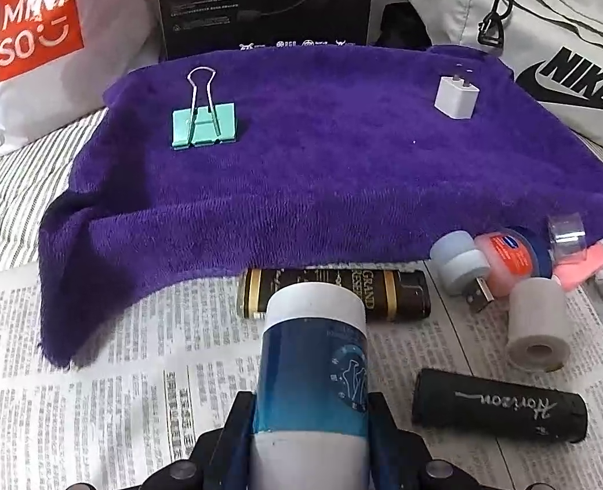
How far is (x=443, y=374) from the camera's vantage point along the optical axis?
0.116 m

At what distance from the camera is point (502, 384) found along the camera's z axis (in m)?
0.112

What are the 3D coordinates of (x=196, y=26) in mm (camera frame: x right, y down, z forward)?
(-102, -223, 298)

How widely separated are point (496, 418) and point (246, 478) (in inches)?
3.53

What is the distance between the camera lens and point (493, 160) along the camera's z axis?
22.3 cm

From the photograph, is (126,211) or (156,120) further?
(156,120)

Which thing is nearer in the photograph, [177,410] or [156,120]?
[177,410]

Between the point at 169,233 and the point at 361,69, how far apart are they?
9.32 inches

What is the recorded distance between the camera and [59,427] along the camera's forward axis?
106 millimetres

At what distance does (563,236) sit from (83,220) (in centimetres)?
22.0

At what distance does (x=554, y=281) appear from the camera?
0.414 feet

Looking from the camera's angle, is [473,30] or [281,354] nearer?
[281,354]

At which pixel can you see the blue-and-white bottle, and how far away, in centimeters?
[312,402], 8.8 centimeters

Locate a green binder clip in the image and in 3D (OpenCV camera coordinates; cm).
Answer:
(203,125), at (-6.3, -8.0, 21.9)

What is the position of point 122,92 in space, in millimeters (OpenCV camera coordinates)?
(-133, -121, 229)

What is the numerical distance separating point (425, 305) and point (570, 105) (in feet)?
1.062

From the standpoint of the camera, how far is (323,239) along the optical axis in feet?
0.485

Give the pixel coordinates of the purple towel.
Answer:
(344, 182)

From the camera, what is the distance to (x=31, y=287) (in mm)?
151

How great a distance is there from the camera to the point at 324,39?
0.336 m

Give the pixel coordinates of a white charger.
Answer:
(457, 96)
